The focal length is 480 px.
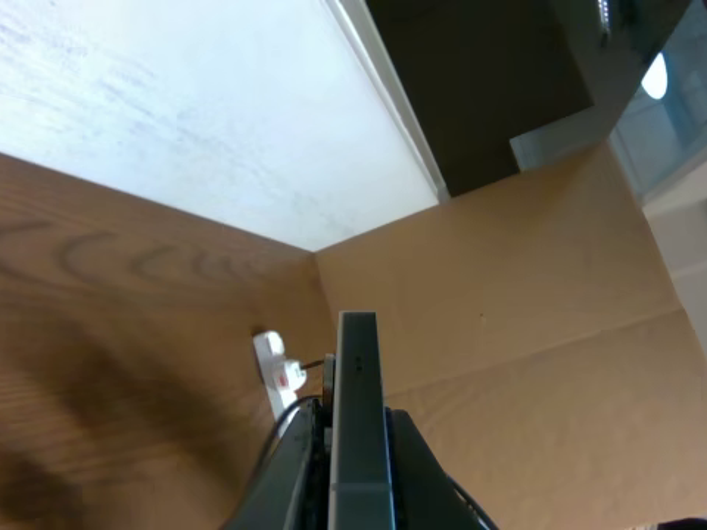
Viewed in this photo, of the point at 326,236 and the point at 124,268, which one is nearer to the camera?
the point at 124,268

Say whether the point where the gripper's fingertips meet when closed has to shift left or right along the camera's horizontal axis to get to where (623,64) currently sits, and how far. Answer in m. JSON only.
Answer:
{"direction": "right", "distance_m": 0.494}

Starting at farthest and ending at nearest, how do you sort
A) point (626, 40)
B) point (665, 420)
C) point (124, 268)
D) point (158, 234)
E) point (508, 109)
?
point (665, 420) > point (508, 109) > point (626, 40) > point (158, 234) > point (124, 268)

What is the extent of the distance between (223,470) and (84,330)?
0.870 ft

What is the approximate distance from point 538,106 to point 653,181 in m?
2.268

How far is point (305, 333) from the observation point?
1067 millimetres

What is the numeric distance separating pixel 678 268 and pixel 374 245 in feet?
9.462

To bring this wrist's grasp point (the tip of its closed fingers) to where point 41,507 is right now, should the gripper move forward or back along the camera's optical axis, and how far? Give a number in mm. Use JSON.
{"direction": "forward", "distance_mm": 307}

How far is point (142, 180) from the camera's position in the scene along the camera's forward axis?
2.057 feet

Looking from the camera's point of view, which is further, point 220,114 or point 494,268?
point 494,268

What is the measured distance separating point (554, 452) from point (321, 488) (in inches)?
44.15

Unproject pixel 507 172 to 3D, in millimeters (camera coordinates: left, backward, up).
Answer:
(-361, -1112, 216)

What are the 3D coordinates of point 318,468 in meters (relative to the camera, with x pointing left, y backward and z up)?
(0.005, -0.075, -0.032)

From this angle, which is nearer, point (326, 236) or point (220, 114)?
point (220, 114)

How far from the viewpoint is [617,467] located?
985 mm

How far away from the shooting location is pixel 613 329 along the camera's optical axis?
3.334 feet

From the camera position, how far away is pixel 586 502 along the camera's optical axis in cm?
99.8

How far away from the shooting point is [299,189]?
2.686ft

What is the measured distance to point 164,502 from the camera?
52.5cm

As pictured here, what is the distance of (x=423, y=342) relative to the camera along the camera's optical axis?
116.0 cm

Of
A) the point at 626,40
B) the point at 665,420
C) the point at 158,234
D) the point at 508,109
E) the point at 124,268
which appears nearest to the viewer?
the point at 124,268

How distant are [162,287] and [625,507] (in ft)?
3.294

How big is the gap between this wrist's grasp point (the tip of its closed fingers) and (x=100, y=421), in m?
0.481

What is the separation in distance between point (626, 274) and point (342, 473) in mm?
1117

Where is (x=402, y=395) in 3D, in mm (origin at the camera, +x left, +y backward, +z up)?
(-120, -1163, -318)

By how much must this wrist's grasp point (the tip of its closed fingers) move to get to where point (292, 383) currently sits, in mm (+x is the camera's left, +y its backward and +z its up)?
(104, -709, -164)

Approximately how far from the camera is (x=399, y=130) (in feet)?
2.326
